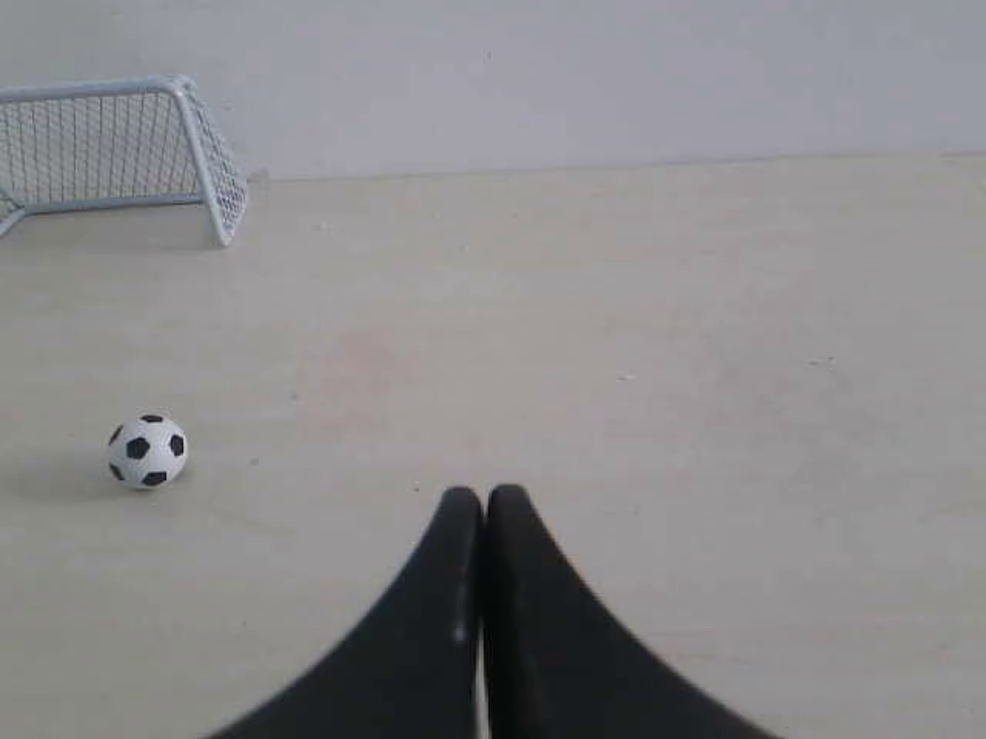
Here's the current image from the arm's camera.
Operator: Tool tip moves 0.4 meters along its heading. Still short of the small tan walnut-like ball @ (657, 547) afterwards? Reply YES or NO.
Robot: I'd need a view that shows the small tan walnut-like ball, and this one doesn't.
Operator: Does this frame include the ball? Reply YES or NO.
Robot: YES
